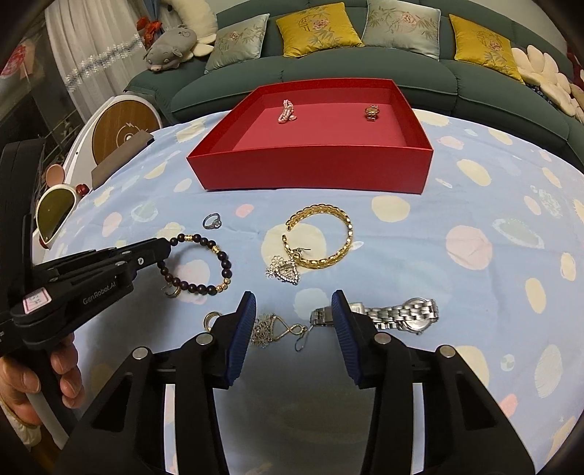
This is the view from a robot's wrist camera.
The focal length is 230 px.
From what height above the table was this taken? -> 14.5 cm.
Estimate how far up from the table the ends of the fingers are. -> 2.2 cm.
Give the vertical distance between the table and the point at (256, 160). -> 3.7 cm.
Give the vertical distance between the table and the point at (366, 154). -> 4.2 cm.
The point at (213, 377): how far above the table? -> 7.7 cm.
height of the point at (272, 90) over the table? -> 3.8 cm.
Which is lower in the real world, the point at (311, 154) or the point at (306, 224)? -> The point at (306, 224).
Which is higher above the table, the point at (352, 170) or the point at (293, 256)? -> The point at (352, 170).
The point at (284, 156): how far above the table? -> 4.0 cm.
